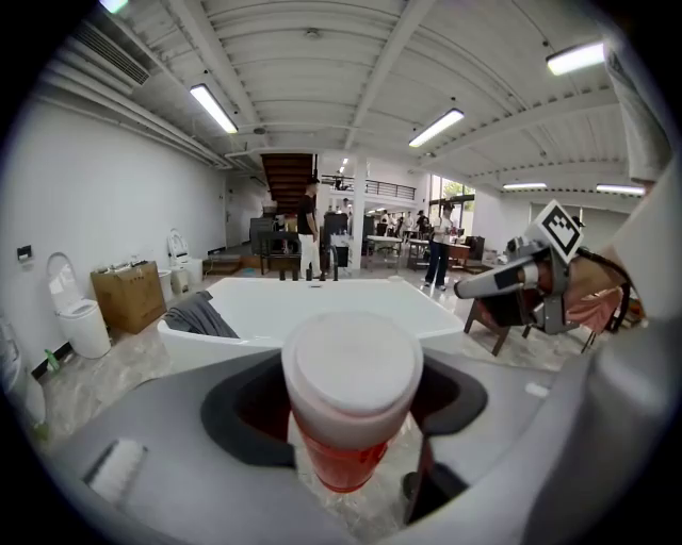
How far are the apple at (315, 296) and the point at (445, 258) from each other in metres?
I can't tell, because I don't see any apple.
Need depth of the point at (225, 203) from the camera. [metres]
3.84 meters
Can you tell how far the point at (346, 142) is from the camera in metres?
2.69 meters
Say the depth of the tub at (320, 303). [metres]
1.17 meters
